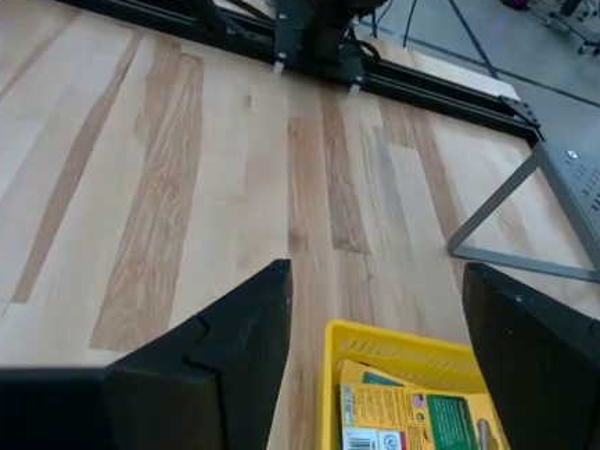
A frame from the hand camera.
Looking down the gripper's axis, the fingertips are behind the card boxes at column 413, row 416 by 13.4cm.
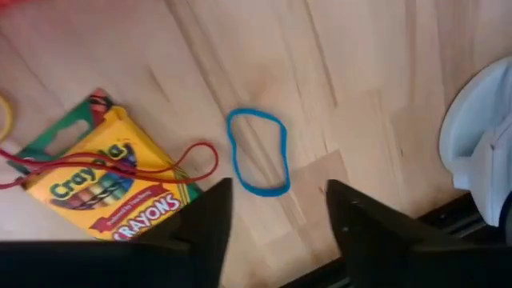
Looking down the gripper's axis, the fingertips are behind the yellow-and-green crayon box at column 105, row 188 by 4.0cm.
